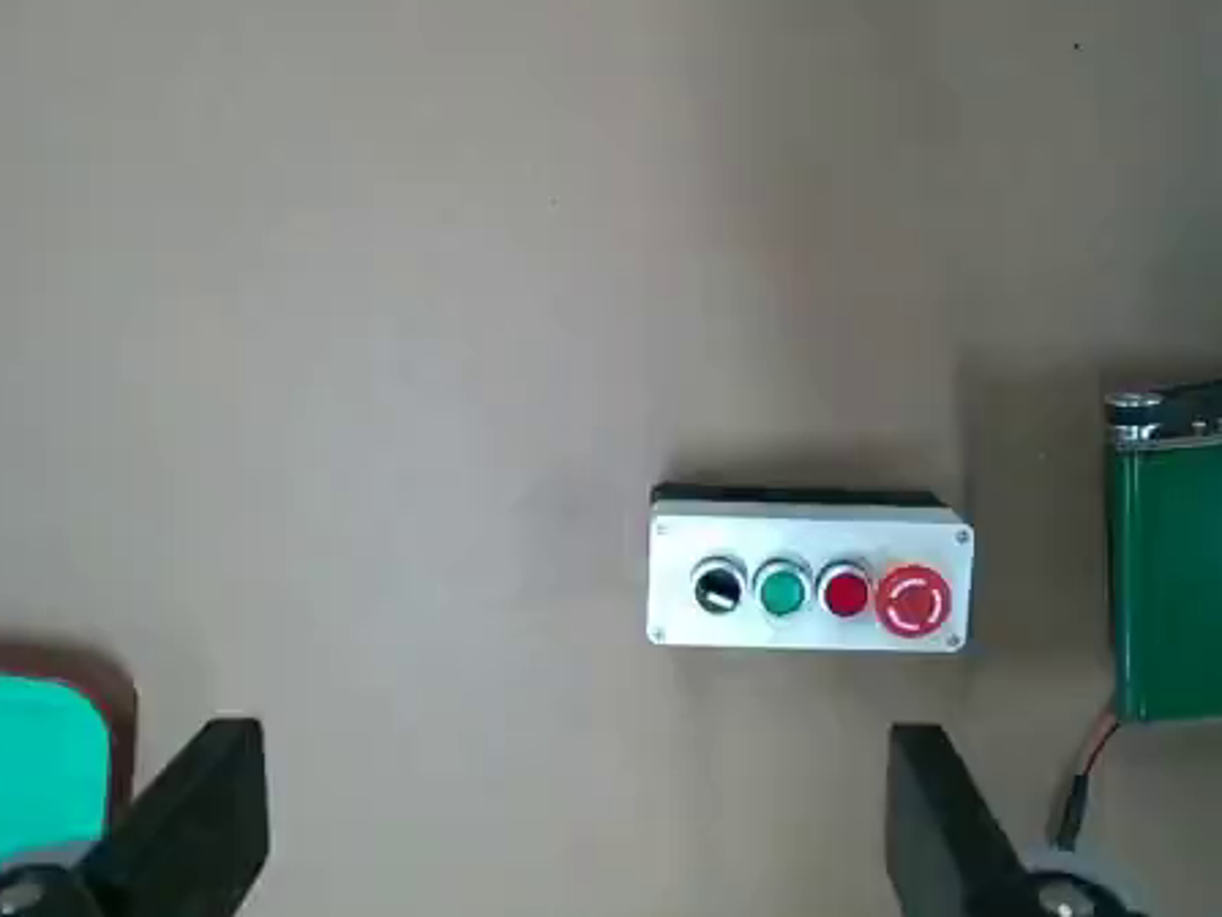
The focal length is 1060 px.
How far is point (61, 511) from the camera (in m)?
0.616
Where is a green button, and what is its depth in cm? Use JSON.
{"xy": [784, 588], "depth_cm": 54.8}
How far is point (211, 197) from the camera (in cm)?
59.0
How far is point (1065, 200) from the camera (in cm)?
59.4
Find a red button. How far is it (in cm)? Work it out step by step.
Location: (912, 593)
Opposite edges: (879, 601), (950, 601)
Apparent size = 950 - 879 = 71 px
Actual size ≈ 3.6 cm
Depth = focal length * actual size / apparent size = 1060 * 3.6 / 71 = 53.7 cm
